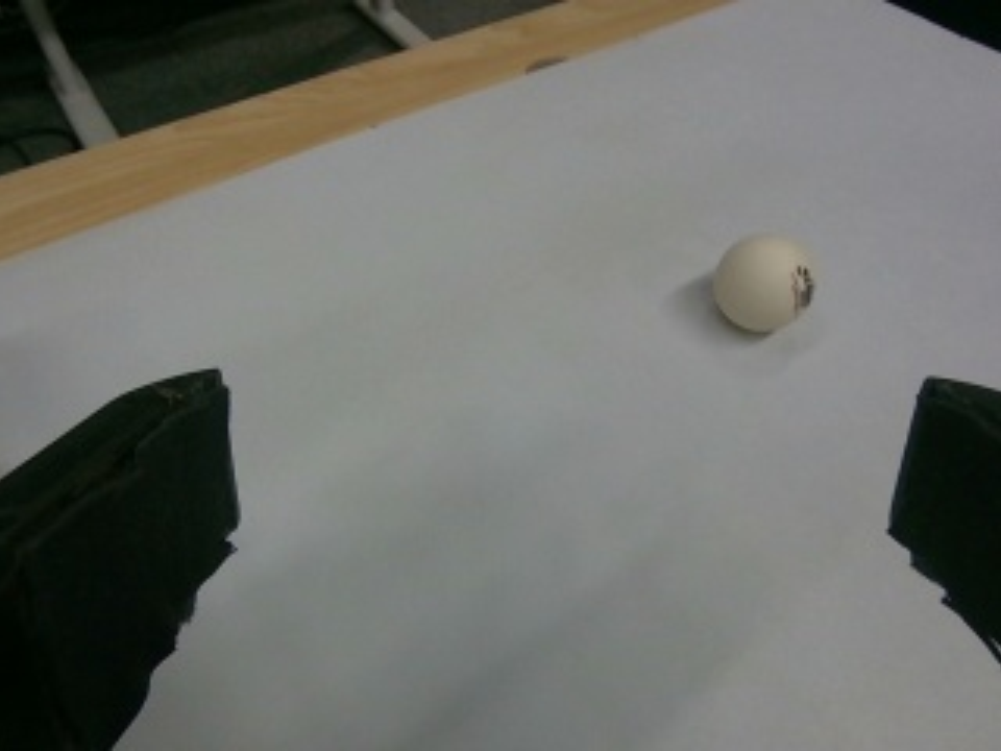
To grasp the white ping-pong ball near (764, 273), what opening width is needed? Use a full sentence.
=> To fit around the white ping-pong ball near (764, 273), the fingers should spread 1.5 inches.
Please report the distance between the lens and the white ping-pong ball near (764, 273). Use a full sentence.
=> The estimated depth of the white ping-pong ball near (764, 273) from the camera is 10.5 inches.
